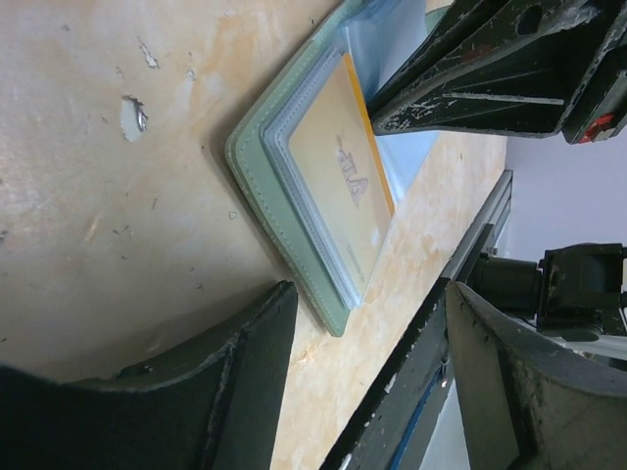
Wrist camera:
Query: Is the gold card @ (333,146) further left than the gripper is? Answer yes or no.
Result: Yes
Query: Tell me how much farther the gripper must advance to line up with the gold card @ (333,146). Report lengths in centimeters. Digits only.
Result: 4.0
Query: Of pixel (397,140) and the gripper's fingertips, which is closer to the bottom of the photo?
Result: The gripper's fingertips
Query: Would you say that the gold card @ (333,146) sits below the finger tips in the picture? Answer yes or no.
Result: No
